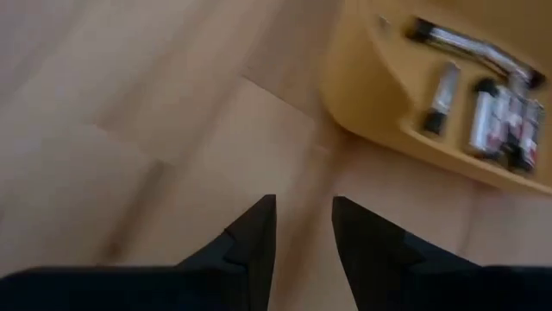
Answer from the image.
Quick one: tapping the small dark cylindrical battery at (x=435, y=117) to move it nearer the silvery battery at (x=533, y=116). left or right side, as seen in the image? Left.
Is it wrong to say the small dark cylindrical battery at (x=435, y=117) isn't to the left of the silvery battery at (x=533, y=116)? Yes.
